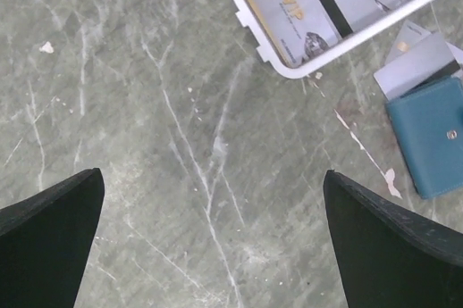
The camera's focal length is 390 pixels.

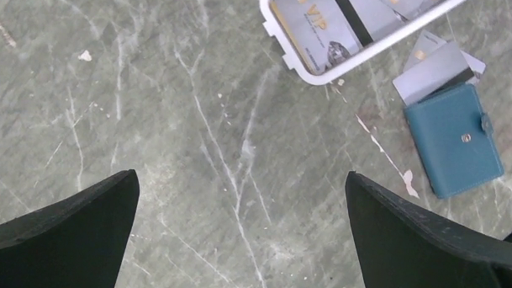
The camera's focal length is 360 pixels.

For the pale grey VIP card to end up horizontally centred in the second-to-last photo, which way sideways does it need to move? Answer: Left
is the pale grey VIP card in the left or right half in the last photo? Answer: Right
